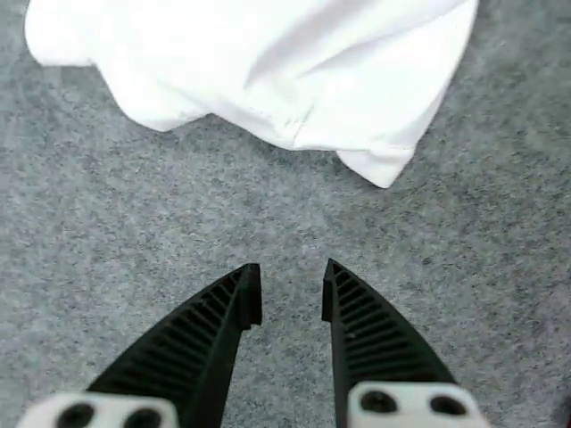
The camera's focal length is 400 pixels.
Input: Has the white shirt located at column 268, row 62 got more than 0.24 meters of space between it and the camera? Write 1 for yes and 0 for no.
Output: 0
